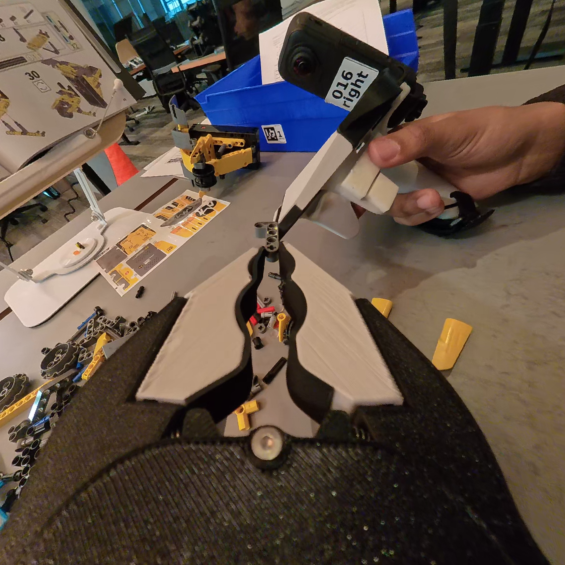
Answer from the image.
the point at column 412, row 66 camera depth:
0.383 m
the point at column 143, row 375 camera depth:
0.068 m
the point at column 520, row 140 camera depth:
0.186 m
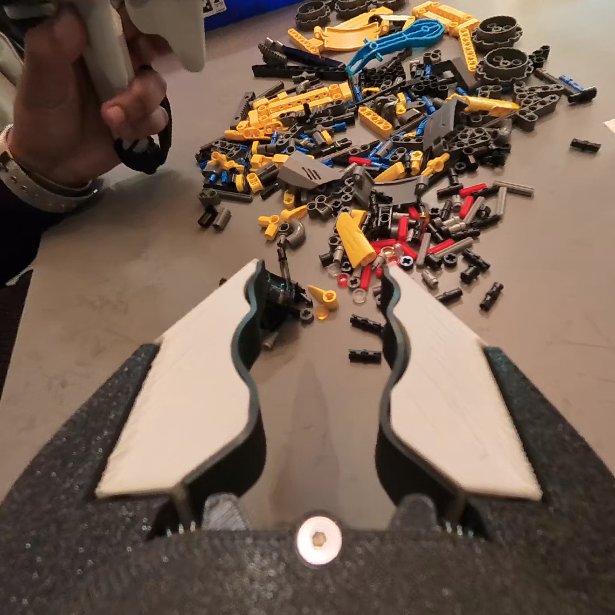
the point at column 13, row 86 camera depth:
0.897 m
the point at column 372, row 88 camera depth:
0.303 m
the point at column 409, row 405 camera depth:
0.076 m
